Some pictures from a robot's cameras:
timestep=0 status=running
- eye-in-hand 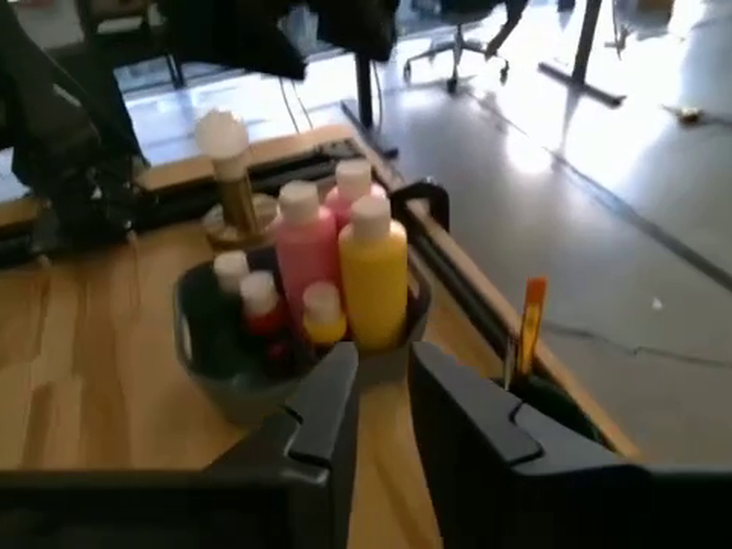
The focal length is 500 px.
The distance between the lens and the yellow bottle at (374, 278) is 354 mm.
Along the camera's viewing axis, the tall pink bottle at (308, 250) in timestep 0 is 366 mm out.
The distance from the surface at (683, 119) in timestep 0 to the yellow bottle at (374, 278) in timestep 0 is 2869 mm.
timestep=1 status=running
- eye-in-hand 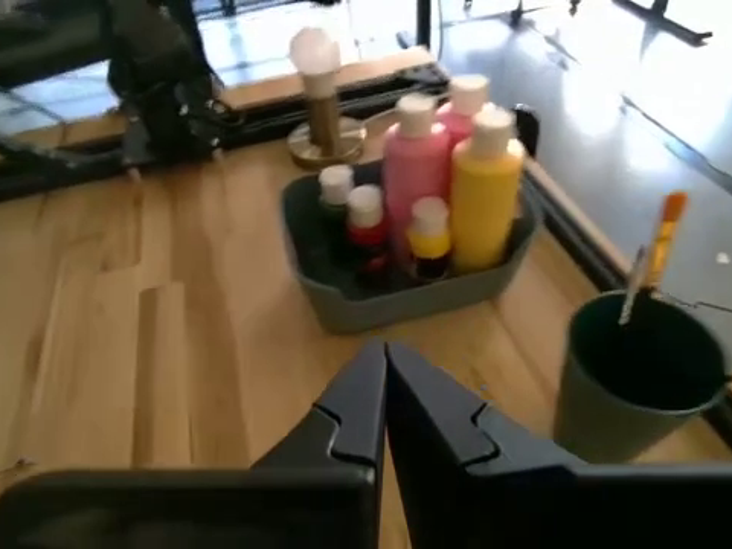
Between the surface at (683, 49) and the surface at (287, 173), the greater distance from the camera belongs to the surface at (683, 49).
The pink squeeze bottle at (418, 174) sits 378 mm from the camera.
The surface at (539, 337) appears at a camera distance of 414 mm.
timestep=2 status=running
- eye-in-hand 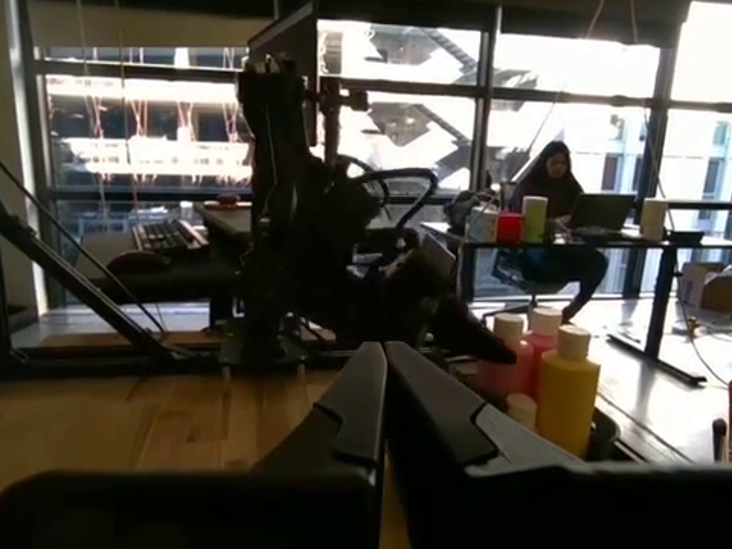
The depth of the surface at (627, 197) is 2720 mm.
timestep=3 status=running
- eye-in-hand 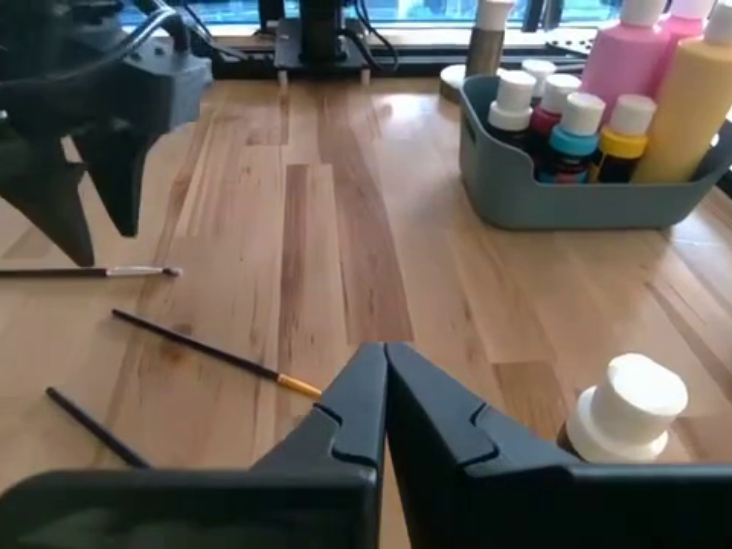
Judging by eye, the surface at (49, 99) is 230 mm from the camera.
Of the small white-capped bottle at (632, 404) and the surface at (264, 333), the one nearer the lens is the small white-capped bottle at (632, 404).
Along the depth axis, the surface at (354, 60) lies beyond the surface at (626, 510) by 604 mm.
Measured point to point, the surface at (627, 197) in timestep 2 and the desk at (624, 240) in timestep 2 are 305 mm apart.
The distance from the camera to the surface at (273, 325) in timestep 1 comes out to 440 mm.
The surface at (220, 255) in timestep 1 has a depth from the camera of 507 mm.
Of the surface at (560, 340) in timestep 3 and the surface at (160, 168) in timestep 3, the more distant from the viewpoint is the surface at (160, 168) in timestep 3.
